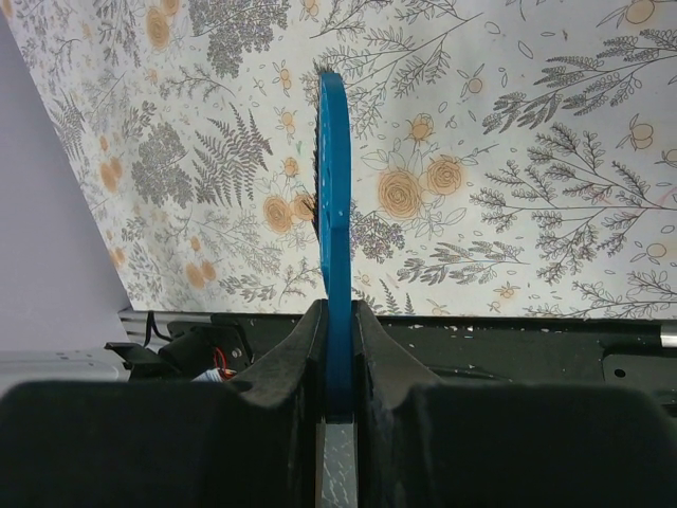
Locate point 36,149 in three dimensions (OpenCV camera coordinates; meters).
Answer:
(-0.539, -0.191, 0.721)

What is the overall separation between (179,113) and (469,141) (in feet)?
1.106

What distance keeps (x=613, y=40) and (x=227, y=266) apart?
433mm

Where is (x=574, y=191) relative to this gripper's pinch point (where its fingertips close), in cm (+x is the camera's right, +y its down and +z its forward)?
(14.6, -6.1, 10.7)

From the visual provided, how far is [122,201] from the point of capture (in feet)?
2.065

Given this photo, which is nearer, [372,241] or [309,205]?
[372,241]

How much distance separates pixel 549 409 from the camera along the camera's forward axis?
33 mm

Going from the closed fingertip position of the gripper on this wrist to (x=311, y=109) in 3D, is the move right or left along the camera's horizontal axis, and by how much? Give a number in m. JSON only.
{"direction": "left", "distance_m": 0.025}

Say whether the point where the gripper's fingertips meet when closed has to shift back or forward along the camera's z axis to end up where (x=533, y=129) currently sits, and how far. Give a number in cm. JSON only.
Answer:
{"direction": "forward", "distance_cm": 10.8}

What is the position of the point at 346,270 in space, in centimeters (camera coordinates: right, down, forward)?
(0.1, 0.4, 14.3)

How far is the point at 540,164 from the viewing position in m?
0.262

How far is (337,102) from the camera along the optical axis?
0.157 m

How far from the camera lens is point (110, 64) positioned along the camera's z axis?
51.4 centimetres

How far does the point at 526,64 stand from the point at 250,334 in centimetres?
43.3

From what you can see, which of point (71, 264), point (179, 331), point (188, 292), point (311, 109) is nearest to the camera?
point (311, 109)

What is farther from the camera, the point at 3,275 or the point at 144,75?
the point at 3,275

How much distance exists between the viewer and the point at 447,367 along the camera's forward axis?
365mm

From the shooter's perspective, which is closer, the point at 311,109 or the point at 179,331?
the point at 311,109

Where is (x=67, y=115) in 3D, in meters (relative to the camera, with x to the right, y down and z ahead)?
(-0.430, -0.223, 0.640)

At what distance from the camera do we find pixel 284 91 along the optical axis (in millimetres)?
365

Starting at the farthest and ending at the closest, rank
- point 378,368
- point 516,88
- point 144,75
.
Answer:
point 144,75 → point 516,88 → point 378,368

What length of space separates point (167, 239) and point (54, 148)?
334mm

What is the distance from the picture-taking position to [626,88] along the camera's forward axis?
0.223 meters

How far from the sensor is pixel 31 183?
71.3 centimetres

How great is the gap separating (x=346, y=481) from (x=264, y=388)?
0.523 metres

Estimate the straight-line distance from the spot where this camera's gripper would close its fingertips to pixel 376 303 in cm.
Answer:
24.4

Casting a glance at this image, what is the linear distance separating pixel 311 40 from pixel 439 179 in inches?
6.00
